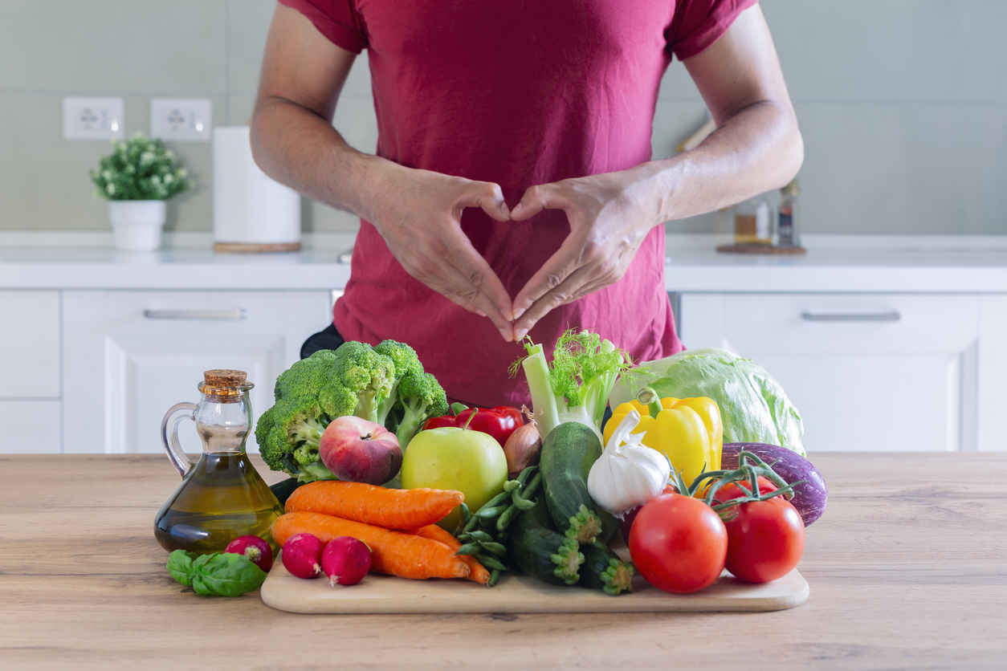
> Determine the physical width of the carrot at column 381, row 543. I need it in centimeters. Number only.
2.9
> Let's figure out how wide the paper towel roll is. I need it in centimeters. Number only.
14.5
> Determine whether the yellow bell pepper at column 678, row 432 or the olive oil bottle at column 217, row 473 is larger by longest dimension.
olive oil bottle
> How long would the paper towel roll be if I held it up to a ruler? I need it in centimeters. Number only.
25.9
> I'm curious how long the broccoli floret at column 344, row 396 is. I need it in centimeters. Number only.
14.9
